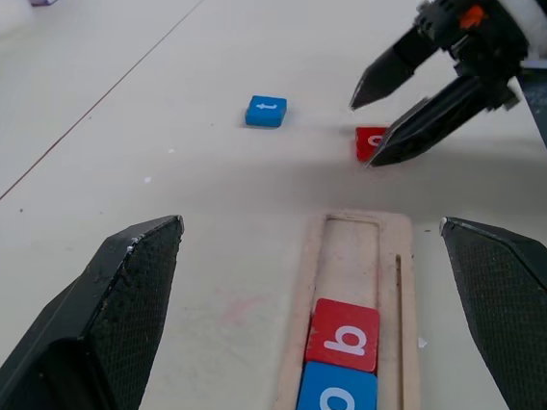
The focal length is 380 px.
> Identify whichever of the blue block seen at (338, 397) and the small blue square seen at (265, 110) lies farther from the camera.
Farther: the small blue square
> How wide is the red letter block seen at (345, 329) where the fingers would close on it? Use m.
0.032 meters or so.
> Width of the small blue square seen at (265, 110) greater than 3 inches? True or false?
False
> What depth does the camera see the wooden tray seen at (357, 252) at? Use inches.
The camera is 8.5 inches from the wooden tray seen at (357, 252).
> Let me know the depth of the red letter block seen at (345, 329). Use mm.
I'd say 179 millimeters.
